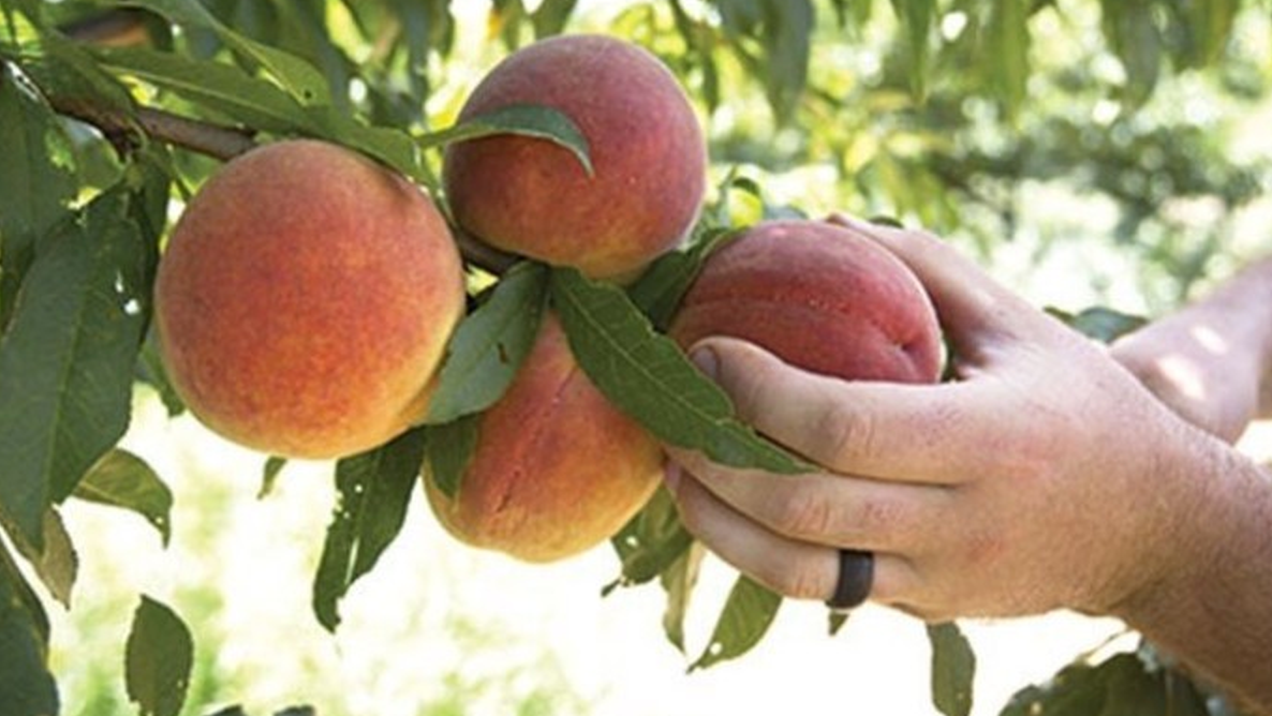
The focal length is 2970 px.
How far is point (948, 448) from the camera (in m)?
0.789
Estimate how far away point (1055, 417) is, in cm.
81.7
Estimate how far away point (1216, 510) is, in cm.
87.6
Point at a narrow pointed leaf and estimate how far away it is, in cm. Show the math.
Position in the image: (66, 362)
Endpoints: (21, 535), (115, 197)
Apparent span = √((115 − 21)² + (535 − 197)²) = 351 px
Actual span ≈ 8.5 cm
Distance = focal length × actual span / apparent span = 2970 × 8.5 / 351 = 71.9 cm
